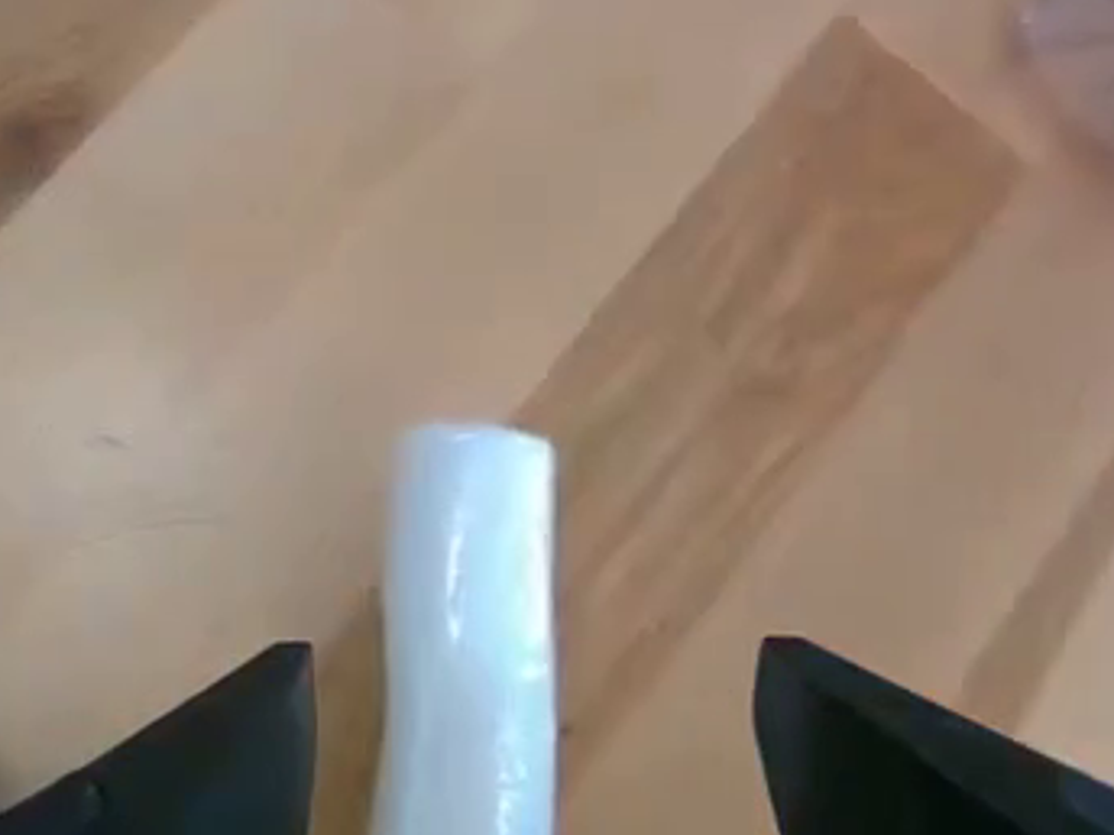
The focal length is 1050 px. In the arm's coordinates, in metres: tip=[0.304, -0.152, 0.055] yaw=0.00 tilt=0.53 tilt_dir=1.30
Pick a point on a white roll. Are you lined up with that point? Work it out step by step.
White roll: at (464, 700)
Where the gripper would land: (465, 686)
Error right in the image ≈ 0.000 m
Error up in the image ≈ -0.002 m
Image right, in the arm's axes = (cos(yaw), sin(yaw)) = (cos(0.00), sin(0.00)) = (1.000, 0.000)
Image up, in the arm's axes = (-sin(yaw), cos(yaw)) = (0.000, 1.000)
Move = error right × image right + error up × image up = 0.000 × (1.000, 0.000) + (-0.002) × (0.000, 1.000) = (0.000, -0.002) m
Target = tip + move = (0.304, -0.152) + (0.000, -0.002) = (0.304, -0.154) m
Length of the move = √(0.000² + (-0.002)²) = 0.002 m
Lined up (within 0.02 m)? 0.002 < 0.02, so yes
